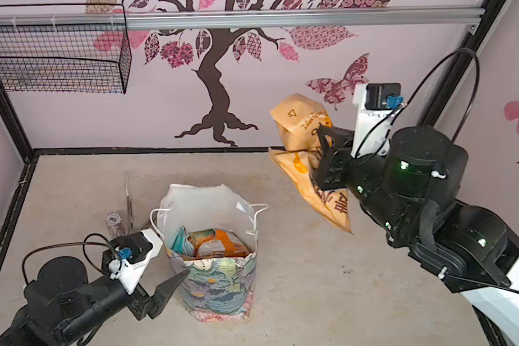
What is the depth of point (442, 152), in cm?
39.8
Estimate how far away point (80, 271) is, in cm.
50.1
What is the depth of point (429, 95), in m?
1.150
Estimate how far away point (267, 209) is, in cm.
70.1
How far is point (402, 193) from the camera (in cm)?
42.9
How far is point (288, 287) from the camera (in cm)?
95.6
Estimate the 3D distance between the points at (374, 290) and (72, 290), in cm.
74.6
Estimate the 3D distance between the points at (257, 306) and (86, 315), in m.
0.484
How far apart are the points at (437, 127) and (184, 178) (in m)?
0.739
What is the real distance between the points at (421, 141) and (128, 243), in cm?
41.5
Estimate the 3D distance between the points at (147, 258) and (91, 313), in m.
0.106
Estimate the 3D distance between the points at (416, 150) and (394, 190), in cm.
5.1
